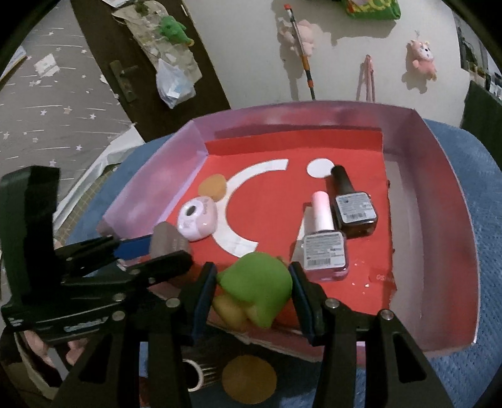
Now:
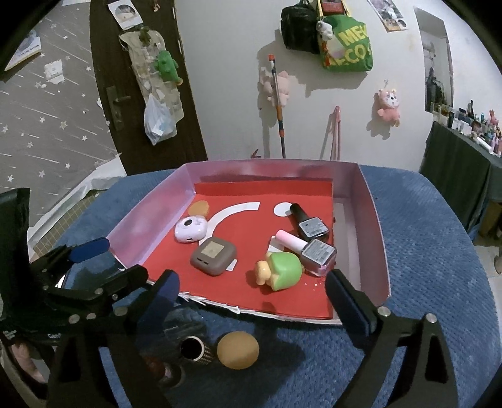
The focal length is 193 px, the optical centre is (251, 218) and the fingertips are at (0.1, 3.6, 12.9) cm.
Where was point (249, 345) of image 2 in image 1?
[264, 373]
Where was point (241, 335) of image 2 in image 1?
[254, 361]
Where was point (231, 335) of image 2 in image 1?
[241, 361]
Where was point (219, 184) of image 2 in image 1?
[237, 139]
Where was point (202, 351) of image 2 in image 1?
[201, 381]
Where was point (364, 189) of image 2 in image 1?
[430, 142]
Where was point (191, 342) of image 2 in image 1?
[188, 367]
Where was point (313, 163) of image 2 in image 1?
[354, 106]
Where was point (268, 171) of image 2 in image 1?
[297, 118]
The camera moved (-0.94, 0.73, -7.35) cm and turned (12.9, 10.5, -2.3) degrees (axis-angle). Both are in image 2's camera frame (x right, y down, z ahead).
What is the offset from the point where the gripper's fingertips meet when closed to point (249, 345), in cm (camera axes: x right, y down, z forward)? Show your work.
Same point in image 1: (264, 373)
Lens distortion: too large to triangulate
Depth by eye ≈ 14.1 cm
Right of the camera ≈ -0.1 cm
Down from the camera ≈ 11.0 cm
Offset = (right, down, depth) − fingertips = (-0.1, 11.0, 14.1) − (0.1, 3.6, 12.9) = (-0.2, 7.4, 1.2) cm
Would closing now pinch that exact spot? no
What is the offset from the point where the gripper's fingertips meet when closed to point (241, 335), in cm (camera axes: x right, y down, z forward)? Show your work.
Same point in image 1: (254, 361)
Lens distortion: too large to triangulate
Depth by eye ≈ 15.0 cm
Right of the camera ≈ -0.9 cm
Down from the camera ≈ 10.5 cm
Offset = (right, down, depth) − fingertips = (-0.9, 10.5, 15.0) − (0.1, 3.6, 12.9) = (-1.0, 6.9, 2.1) cm
Would closing now pinch that exact spot? no
